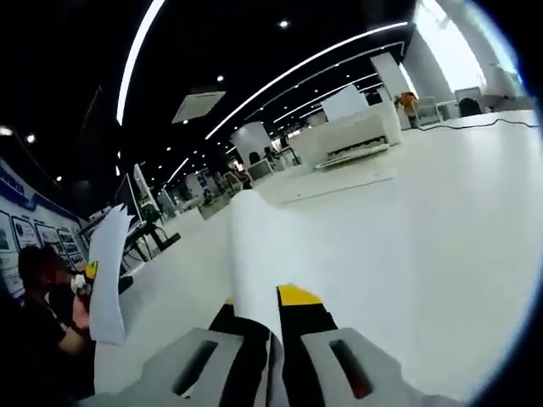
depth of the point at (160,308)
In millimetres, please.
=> ~216 millimetres.
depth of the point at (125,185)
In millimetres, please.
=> ~650 millimetres.
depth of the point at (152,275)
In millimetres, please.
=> ~393 millimetres.
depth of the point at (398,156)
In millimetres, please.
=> ~356 millimetres.
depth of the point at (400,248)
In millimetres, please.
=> ~131 millimetres.
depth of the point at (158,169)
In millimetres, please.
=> ~4781 millimetres.
